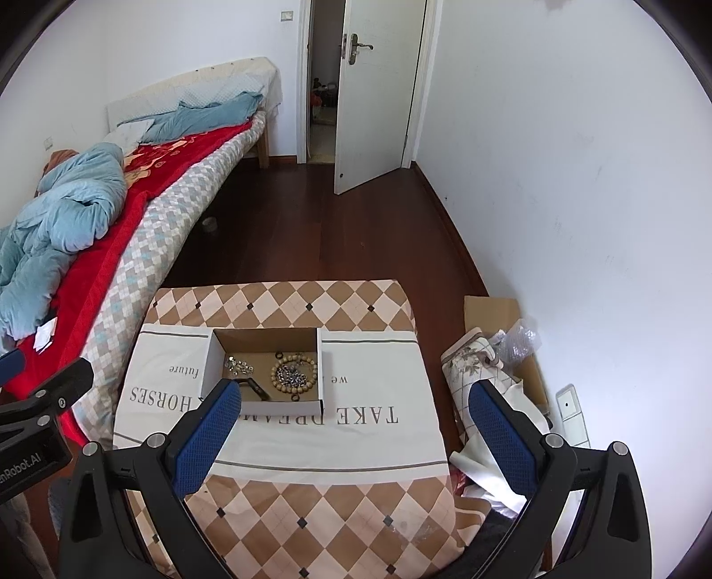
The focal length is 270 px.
How far does the camera sit from the small open cardboard box @ 214,363?
(A) 15.6in (B) 30.3in
(A)
Depth of point 243,412 minus depth of point 346,528?
(A) 6.4in (B) 3.3in
(B)
Please report the distance between the lens and the black wristband @ 258,388.
(A) 15.3in (B) 24.2in
(A)
What's the camera depth reading for the checked cloth @ 312,490?
(A) 12.7in (B) 6.8in
(A)
How far away does point 282,421 sit from the point where this was shot?
(A) 15.3in (B) 9.3in (C) 25.4in
(A)
Hey, which is nearer the camera, point 431,526 or point 351,297?
(A) point 431,526 (B) point 351,297
(A)
